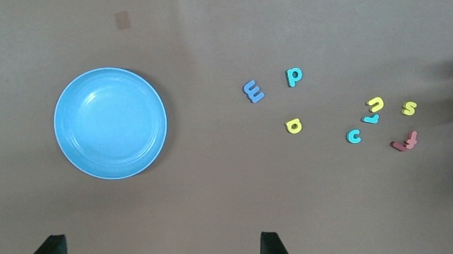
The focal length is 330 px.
> Advance the TCP 0.3m along its approach direction: would it remain short of the blue plate at <109, 124>? (yes/no)
yes
> Which way should you move, and how far in each direction, so you point directly at the blue plate at <109, 124>?
Depth aside, aligning with the blue plate at <109, 124> needs a move of 0.128m to the left and 0.011m up.
